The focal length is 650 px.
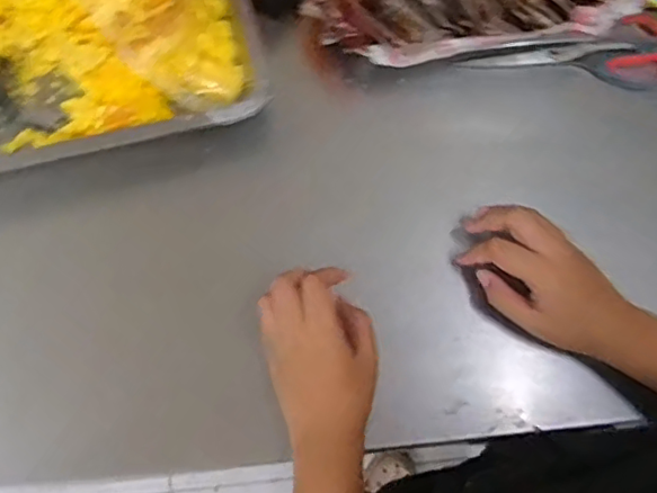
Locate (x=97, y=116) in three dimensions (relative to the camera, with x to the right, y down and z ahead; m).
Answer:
(-0.192, -0.108, 0.522)

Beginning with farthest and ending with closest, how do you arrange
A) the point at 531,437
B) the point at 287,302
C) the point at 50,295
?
the point at 50,295 → the point at 531,437 → the point at 287,302

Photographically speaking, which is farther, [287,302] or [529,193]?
[529,193]

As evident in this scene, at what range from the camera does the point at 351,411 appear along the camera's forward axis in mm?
459

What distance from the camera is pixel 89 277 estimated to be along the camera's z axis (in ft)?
1.932

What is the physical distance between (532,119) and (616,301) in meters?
0.180

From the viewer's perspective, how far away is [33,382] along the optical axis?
54.9 cm

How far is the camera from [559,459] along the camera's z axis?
0.505 meters

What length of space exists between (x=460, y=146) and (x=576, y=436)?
25.2 centimetres

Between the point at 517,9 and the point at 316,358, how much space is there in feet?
1.093

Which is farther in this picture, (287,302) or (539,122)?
(539,122)

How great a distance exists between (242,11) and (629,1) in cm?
34.4

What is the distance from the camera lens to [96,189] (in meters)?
0.587

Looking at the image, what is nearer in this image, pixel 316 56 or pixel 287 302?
pixel 287 302

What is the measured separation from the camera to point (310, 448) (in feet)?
1.459

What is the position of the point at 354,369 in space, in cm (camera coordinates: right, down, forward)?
(1.7, 8.5, 46.6)

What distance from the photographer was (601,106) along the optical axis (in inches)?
23.68

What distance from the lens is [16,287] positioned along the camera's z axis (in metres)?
0.564

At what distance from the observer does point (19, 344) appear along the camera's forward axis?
0.554 m

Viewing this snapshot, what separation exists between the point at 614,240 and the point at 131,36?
0.453 m

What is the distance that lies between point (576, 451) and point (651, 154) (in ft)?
0.877

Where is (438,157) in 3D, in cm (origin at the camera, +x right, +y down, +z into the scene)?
(9.9, -8.3, 59.3)

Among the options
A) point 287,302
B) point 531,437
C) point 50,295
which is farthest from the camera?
point 50,295
